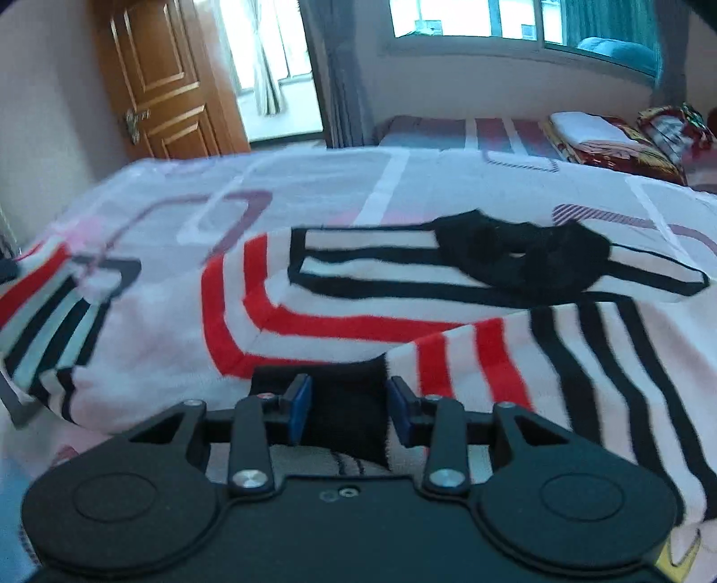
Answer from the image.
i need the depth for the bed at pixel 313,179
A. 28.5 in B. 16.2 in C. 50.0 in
B.
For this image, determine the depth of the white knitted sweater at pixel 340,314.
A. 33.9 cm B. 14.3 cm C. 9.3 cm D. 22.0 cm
D.
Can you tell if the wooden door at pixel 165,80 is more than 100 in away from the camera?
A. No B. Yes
A.
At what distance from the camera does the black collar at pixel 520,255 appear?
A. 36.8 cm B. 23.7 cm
B.
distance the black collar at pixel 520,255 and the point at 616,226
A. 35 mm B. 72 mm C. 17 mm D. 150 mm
D.
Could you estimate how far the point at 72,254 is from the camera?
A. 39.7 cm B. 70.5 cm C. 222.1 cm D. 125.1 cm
A.
